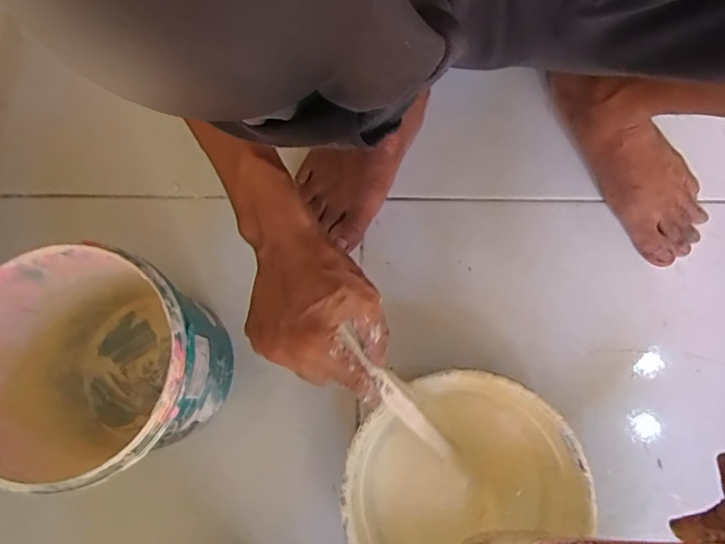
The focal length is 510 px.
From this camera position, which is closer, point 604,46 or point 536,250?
point 604,46

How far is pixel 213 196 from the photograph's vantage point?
0.538m

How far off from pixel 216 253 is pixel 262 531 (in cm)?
31.4

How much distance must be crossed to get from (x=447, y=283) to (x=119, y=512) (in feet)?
1.404

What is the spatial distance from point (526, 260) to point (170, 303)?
0.342 meters

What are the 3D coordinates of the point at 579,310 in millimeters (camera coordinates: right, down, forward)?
(221, 38, 507)

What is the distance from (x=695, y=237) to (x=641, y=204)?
0.072 meters

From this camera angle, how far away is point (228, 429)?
2.006 feet

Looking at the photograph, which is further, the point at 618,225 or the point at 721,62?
the point at 618,225

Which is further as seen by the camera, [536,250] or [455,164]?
[455,164]

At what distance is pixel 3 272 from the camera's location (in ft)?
1.195

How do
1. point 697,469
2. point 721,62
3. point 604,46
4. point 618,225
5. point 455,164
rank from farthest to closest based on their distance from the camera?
point 455,164 → point 618,225 → point 697,469 → point 604,46 → point 721,62

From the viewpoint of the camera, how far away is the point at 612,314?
1.652 ft

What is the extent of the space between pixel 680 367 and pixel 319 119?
0.441m

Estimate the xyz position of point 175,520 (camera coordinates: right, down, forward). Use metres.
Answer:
(-0.202, 0.269, 0.558)

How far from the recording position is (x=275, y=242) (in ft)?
1.123

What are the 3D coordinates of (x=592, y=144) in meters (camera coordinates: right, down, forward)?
(0.229, -0.127, 0.496)

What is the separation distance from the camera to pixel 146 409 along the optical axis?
0.481m

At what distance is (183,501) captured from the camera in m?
0.570

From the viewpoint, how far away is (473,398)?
1.530 feet

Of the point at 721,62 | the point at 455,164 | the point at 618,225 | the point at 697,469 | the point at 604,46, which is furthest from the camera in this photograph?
the point at 455,164

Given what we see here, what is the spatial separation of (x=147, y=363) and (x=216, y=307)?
8.5 centimetres

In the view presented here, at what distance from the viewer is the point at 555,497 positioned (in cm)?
43.7
